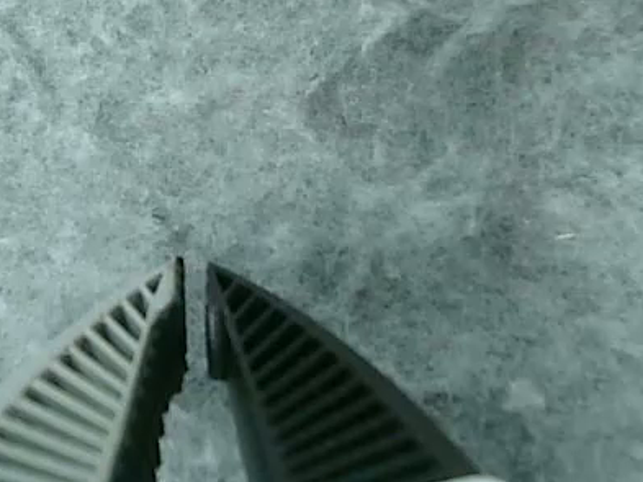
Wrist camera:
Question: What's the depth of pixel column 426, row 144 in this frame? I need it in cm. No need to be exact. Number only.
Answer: 15

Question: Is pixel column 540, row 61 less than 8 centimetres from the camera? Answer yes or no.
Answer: no

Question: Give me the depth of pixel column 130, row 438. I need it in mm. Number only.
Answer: 92

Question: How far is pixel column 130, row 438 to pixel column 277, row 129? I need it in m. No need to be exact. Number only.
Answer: 0.08

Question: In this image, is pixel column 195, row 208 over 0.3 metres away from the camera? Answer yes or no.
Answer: no

